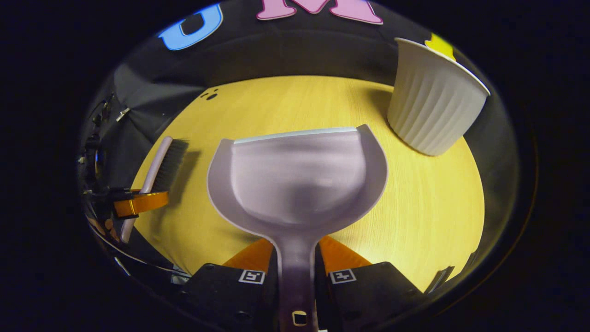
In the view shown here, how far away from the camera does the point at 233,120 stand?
29.7cm

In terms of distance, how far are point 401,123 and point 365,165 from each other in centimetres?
13.7

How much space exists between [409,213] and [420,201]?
0.102ft

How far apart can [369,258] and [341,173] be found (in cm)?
12.8

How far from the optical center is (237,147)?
0.641 feet

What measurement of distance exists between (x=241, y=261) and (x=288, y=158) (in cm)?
14.0

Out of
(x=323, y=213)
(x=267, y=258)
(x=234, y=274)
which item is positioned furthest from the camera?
(x=323, y=213)

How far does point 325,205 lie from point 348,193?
0.103 feet

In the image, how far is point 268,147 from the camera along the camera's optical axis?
0.621 ft

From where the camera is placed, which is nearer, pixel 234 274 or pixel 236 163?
pixel 234 274

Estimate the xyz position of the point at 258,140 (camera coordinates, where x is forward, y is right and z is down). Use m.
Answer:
(0.191, -0.050, -0.044)

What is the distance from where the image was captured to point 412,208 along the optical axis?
0.153m

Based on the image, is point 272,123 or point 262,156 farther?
point 272,123

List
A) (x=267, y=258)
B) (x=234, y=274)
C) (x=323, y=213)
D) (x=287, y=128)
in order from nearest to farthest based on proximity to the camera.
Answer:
1. (x=234, y=274)
2. (x=267, y=258)
3. (x=323, y=213)
4. (x=287, y=128)

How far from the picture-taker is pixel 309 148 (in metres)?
0.182

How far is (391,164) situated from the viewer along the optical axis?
0.195m

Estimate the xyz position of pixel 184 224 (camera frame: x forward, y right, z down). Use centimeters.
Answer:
(18.2, -19.2, 10.7)

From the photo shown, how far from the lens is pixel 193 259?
149mm

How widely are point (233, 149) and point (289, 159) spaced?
8.5cm

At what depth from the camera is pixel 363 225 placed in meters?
0.157

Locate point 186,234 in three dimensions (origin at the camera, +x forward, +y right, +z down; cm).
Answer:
(17.2, -18.2, 12.2)

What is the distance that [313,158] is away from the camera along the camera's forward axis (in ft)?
0.591

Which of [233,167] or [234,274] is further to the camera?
[233,167]
